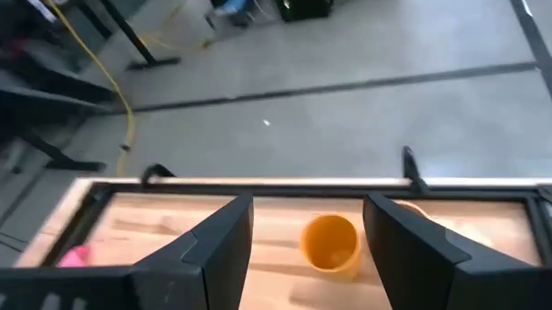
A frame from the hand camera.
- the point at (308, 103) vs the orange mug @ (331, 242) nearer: The orange mug @ (331, 242)
